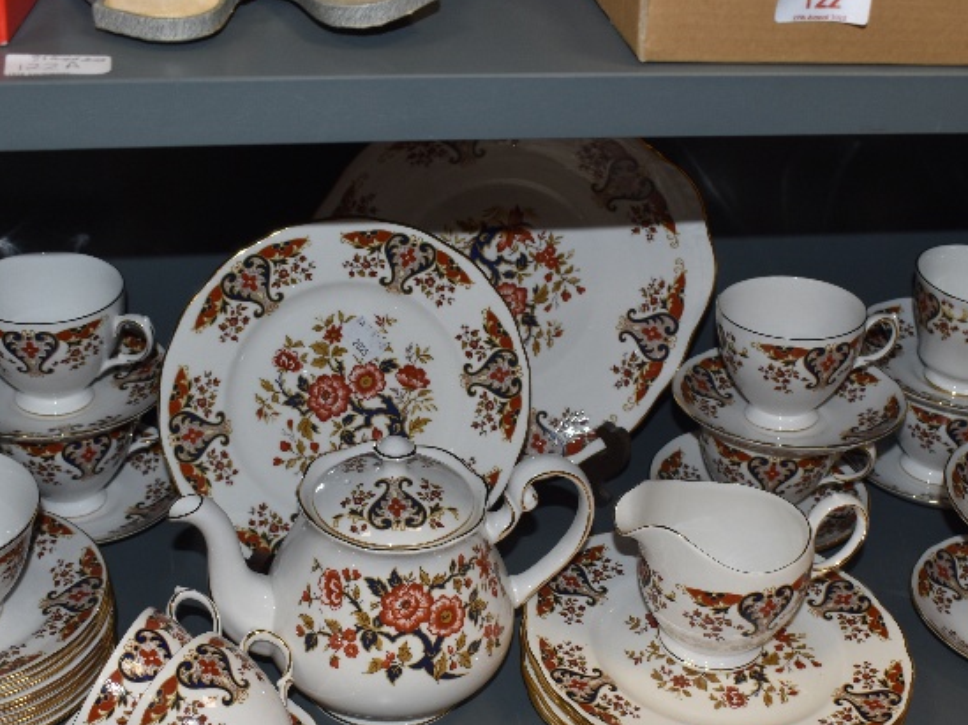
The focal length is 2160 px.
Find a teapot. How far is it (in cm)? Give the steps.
Pixel: (388, 577)
Edge pixels: (223, 612), (589, 531)
Size in pixels = sqrt((589 - 223)^2 + (612 - 531)^2) = 375 px
Physical size ≈ 20.0 cm
Distance = focal length * physical size / size in pixels = 2160 * 20.0 / 375 = 115.2 cm
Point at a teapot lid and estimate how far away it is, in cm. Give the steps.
Pixel: (392, 494)
Edge pixels: (300, 491), (482, 500)
Size in pixels = sqrt((482 - 300)^2 + (500 - 491)^2) = 182 px
Physical size ≈ 9.6 cm
Distance = focal length * physical size / size in pixels = 2160 * 9.6 / 182 = 113.9 cm
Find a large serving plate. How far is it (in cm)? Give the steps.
Pixel: (718, 708)
Edge pixels: (524, 648), (901, 708)
Size in pixels = sqrt((901 - 524)^2 + (708 - 648)^2) = 382 px
Physical size ≈ 21.3 cm
Distance = focal length * physical size / size in pixels = 2160 * 21.3 / 382 = 120.4 cm
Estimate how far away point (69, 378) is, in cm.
124.8
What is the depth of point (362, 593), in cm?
113.3
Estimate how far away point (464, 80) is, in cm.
96.1
